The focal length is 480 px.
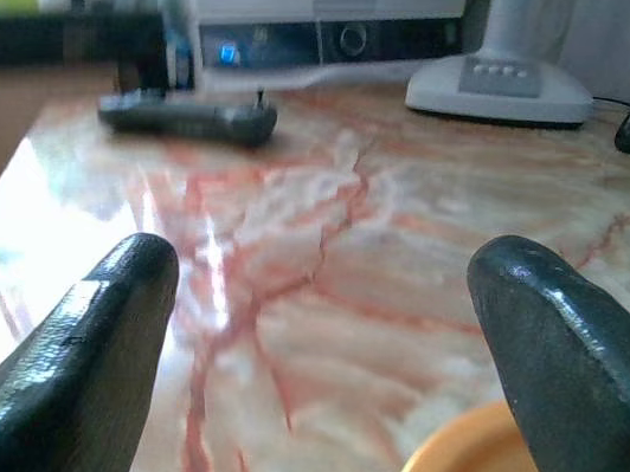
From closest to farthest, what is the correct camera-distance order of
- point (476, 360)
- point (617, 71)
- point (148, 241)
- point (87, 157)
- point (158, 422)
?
point (148, 241) < point (158, 422) < point (476, 360) < point (87, 157) < point (617, 71)

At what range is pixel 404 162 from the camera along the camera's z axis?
493mm

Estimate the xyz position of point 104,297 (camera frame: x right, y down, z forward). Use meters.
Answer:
(-0.033, 0.010, 0.075)

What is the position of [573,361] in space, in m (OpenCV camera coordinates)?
(0.037, 0.018, 0.070)

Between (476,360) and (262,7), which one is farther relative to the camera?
(262,7)

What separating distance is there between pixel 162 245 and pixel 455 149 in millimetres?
483

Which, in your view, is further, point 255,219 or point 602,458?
point 255,219

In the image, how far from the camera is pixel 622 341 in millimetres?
67

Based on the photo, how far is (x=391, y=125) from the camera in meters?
0.604

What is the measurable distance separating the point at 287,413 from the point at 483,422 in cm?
9.6

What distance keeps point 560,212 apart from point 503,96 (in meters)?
0.262

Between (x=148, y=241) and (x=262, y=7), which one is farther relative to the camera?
(x=262, y=7)

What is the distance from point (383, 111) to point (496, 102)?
0.475 ft

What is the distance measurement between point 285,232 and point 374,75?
630 millimetres

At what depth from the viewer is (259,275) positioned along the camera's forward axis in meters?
0.303

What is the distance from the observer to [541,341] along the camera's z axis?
7.8 centimetres

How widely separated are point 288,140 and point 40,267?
31.0cm

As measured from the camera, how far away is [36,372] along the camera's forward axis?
0.060 m

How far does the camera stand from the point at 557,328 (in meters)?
0.074

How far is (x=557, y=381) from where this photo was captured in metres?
0.074

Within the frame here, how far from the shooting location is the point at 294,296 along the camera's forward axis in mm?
285

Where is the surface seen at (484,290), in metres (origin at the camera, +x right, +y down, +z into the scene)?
(0.034, 0.011, 0.099)

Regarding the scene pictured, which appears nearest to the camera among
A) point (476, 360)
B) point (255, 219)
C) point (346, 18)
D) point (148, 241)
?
point (148, 241)
